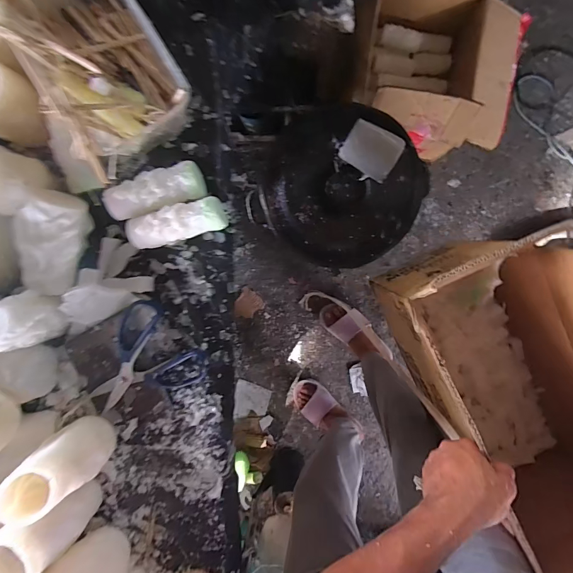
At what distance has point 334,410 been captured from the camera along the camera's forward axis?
1.06m

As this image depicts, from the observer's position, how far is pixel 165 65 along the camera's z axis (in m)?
0.34

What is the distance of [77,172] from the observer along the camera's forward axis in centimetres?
39.8

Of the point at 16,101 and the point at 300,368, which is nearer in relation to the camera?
the point at 16,101

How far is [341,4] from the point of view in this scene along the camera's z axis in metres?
0.48

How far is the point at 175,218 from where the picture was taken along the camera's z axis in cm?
38.1

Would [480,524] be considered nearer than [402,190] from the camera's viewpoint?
Yes

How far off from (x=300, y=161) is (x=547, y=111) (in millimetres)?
799

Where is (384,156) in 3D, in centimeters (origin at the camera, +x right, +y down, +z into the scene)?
(19.0, -25.2, 67.8)

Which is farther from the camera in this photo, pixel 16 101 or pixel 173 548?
pixel 173 548

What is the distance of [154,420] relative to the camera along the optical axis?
444 mm

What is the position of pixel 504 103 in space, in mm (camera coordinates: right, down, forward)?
(539, -452, 866)

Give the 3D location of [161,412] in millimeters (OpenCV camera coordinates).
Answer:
(-157, 158, 441)

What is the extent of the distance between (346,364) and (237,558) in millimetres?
693

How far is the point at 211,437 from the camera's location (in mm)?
440

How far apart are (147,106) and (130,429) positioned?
0.38 meters

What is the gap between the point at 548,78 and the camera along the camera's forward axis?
100.1 cm

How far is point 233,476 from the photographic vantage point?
475mm

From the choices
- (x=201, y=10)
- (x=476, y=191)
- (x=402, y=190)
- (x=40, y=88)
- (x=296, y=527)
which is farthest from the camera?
(x=476, y=191)

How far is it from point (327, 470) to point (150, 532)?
13.95 inches

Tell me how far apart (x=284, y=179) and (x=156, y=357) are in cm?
49.2

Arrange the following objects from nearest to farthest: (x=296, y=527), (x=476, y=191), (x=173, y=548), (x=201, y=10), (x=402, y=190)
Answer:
(x=201, y=10) → (x=173, y=548) → (x=296, y=527) → (x=402, y=190) → (x=476, y=191)

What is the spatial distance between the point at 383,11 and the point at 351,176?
0.46 m
